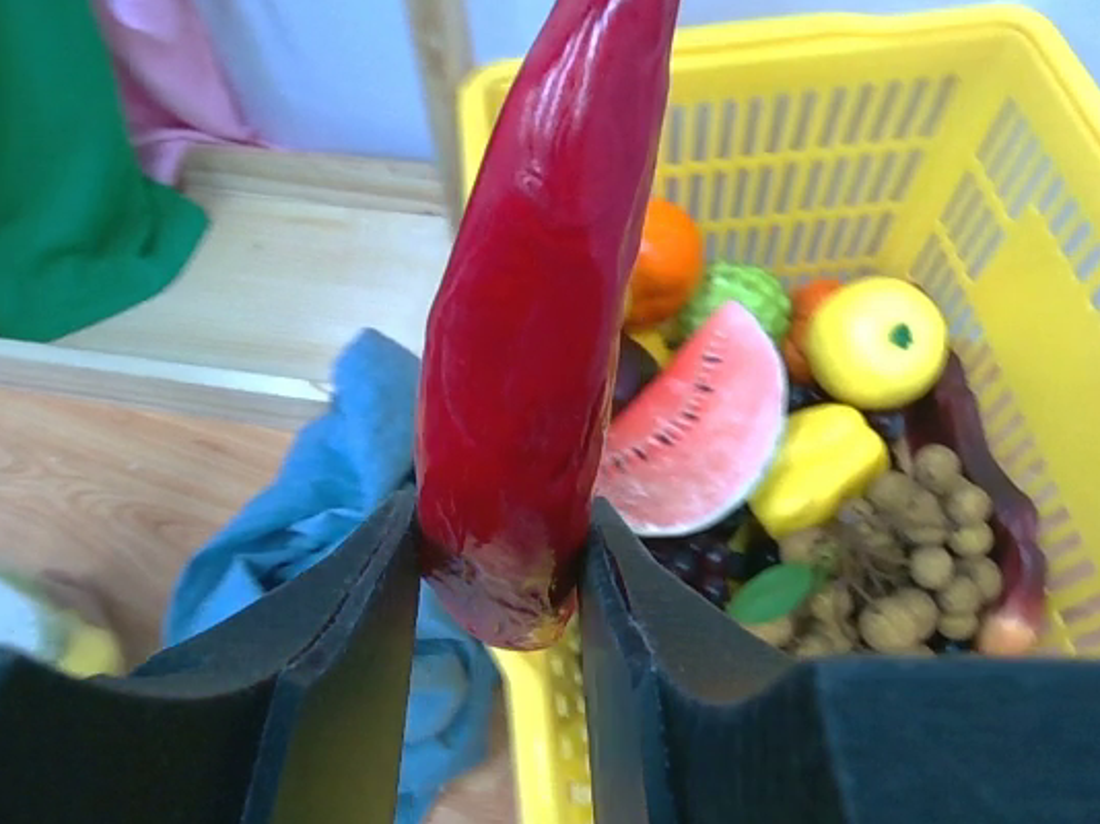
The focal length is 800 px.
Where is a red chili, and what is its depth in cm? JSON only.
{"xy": [555, 233], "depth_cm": 8.3}
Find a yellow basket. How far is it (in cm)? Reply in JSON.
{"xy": [1035, 190], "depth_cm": 42.4}
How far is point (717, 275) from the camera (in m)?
0.52
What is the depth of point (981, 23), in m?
0.43
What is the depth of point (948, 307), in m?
0.51
